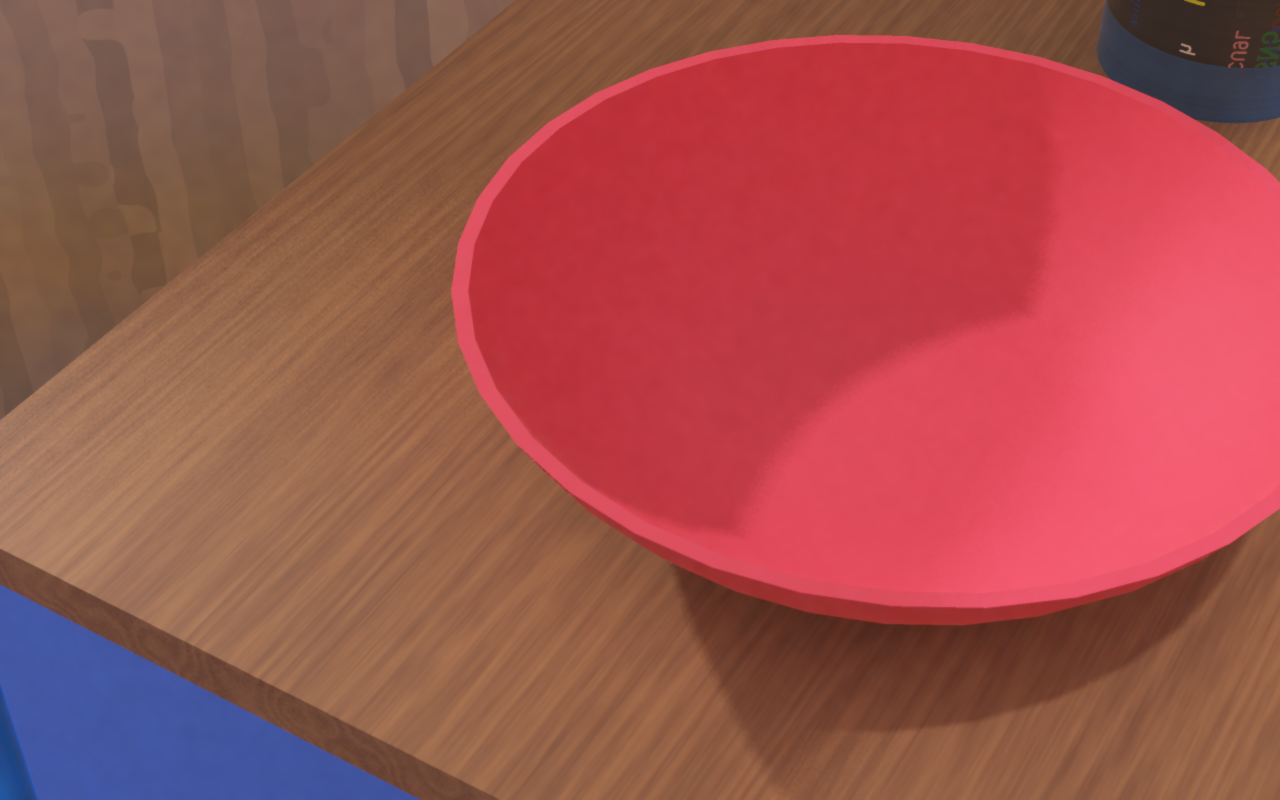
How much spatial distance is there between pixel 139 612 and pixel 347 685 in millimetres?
41

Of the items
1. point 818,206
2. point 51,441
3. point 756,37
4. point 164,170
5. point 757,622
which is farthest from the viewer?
point 164,170

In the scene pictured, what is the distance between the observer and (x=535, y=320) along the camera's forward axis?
375mm

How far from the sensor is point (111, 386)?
393 millimetres

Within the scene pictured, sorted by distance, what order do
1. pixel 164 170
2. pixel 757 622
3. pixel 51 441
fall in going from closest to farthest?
pixel 757 622 → pixel 51 441 → pixel 164 170

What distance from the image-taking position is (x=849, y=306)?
1.332 ft

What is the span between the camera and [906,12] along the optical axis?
49.8 centimetres

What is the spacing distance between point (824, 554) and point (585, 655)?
4.7 cm

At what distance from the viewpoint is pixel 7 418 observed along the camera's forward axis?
0.386 meters

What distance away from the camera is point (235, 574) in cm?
35.6

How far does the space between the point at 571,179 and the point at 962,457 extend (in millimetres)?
94

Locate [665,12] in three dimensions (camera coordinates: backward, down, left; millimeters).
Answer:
(-497, -96, -6)

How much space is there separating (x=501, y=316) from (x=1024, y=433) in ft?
0.332

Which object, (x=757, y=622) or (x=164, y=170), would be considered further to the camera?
(x=164, y=170)

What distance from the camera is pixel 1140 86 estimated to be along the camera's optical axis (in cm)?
46.7

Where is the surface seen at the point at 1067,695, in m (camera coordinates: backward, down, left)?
(-0.336, 0.050, -0.072)

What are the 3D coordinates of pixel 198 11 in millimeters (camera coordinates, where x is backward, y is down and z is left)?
(-877, -170, 194)

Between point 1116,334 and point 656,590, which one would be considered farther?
point 1116,334

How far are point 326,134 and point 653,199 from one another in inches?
21.74

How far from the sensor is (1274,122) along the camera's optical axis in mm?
463

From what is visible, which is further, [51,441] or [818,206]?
[818,206]

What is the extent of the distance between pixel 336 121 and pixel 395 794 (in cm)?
36.1

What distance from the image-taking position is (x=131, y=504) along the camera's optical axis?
1.211 feet
